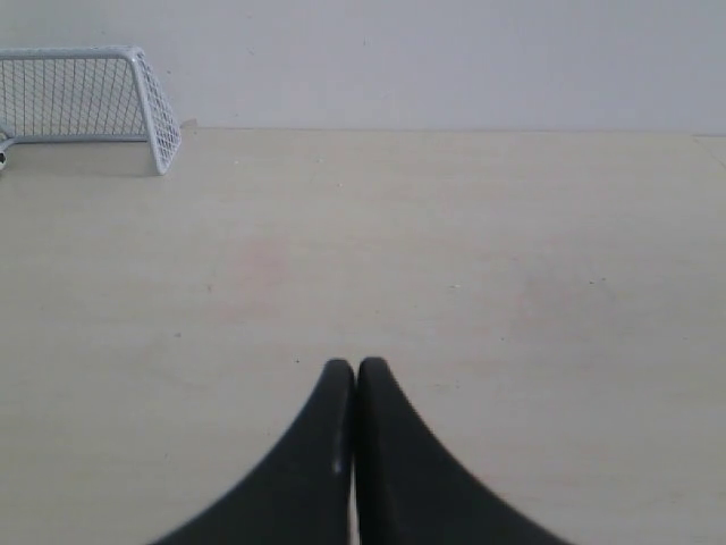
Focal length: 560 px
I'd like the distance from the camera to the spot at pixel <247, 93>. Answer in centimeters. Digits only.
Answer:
65.0
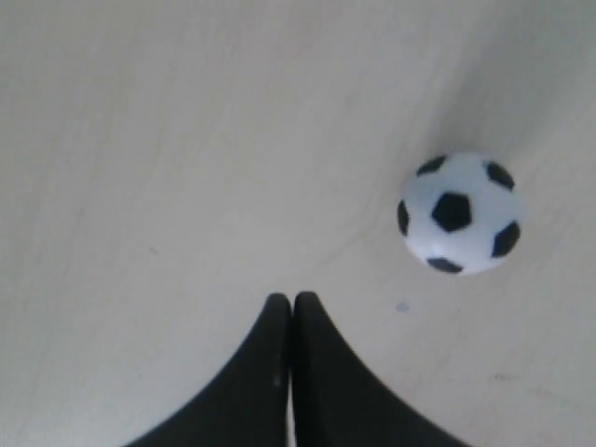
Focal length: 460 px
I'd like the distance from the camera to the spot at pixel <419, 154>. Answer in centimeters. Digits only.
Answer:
15.0
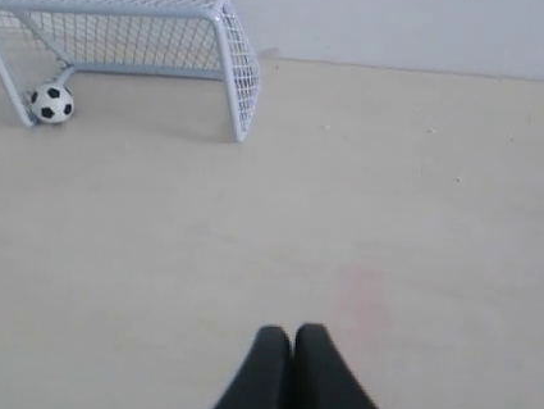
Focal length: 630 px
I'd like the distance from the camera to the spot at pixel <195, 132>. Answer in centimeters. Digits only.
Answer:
55.3
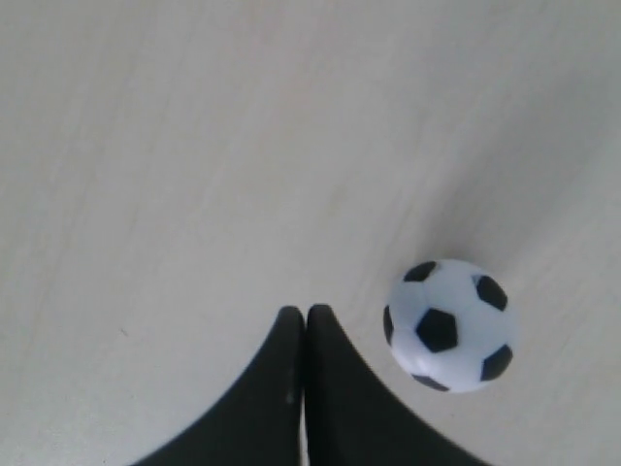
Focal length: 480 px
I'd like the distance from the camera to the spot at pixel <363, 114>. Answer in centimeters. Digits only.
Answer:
13.5
